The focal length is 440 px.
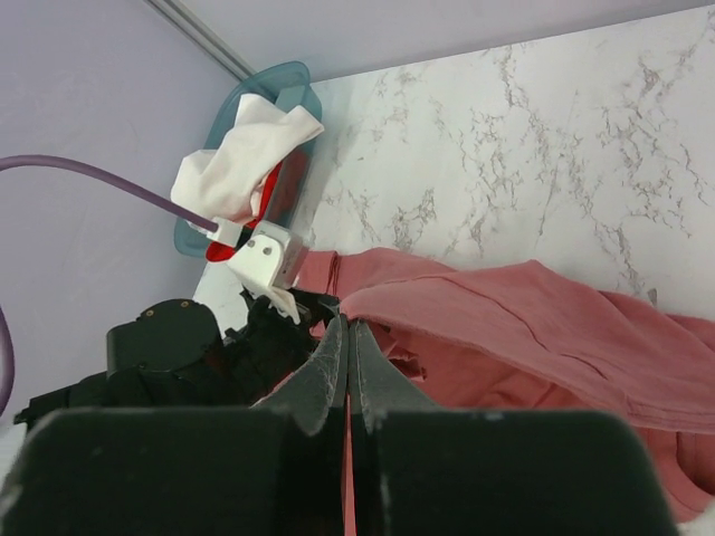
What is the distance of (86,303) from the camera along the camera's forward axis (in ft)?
2.36

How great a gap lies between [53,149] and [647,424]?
80.6 cm

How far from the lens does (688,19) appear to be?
1.482 ft

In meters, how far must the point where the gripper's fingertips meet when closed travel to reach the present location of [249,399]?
0.21

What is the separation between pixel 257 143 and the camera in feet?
2.14

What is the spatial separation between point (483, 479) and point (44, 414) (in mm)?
360

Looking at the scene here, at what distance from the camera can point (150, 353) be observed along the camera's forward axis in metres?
0.26

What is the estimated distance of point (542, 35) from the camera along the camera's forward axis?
0.56 meters

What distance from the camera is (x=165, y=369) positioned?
0.834ft

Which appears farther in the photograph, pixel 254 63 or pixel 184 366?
pixel 254 63

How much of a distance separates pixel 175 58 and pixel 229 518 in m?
0.90

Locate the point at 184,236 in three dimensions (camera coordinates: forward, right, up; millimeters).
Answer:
(765, -300, 58)

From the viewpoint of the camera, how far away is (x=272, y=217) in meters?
0.67

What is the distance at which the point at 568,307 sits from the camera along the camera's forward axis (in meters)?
0.36

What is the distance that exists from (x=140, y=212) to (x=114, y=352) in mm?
576

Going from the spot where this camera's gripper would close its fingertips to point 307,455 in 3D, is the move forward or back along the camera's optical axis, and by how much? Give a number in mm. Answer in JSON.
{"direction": "back", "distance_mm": 104}

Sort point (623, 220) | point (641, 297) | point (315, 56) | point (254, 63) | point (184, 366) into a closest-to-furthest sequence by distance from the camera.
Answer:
point (184, 366), point (641, 297), point (623, 220), point (315, 56), point (254, 63)

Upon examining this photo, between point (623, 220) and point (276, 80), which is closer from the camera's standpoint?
point (623, 220)

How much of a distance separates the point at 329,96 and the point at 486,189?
15.54 inches

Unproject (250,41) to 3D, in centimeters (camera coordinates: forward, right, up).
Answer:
(77.9, -18.8, 40.8)

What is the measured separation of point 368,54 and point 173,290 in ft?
1.81

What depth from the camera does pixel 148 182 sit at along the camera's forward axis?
30.28 inches

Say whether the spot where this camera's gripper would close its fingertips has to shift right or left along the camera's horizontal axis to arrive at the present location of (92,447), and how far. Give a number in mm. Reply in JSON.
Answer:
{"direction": "left", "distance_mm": 18}

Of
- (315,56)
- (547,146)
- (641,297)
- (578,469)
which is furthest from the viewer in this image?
(315,56)

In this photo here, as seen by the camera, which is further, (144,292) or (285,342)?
(144,292)

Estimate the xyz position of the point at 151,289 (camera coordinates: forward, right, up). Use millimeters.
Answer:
(798, -375, -38)

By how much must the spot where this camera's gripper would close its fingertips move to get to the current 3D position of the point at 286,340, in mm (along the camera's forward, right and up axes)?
(202, -53, -36)
